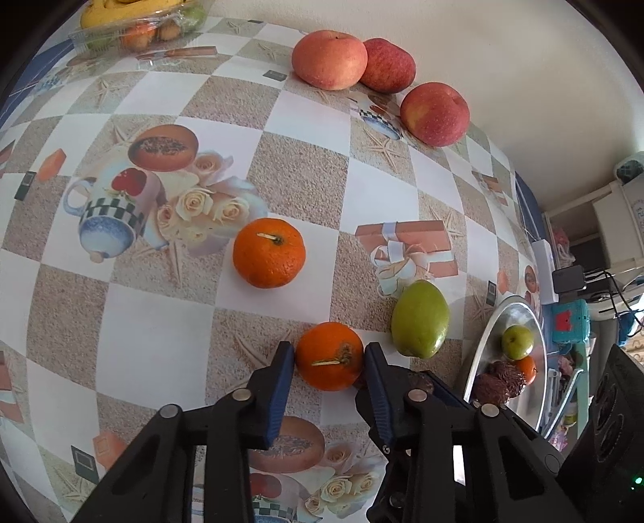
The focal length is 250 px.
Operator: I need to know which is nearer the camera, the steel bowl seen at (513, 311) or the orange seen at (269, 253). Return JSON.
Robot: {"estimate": "orange"}
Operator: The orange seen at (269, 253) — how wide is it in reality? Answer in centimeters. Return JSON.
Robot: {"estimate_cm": 3.5}
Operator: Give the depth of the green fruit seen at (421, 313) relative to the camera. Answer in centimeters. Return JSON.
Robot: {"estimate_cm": 13.4}
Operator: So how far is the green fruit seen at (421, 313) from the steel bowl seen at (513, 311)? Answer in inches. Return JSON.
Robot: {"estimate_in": 6.2}
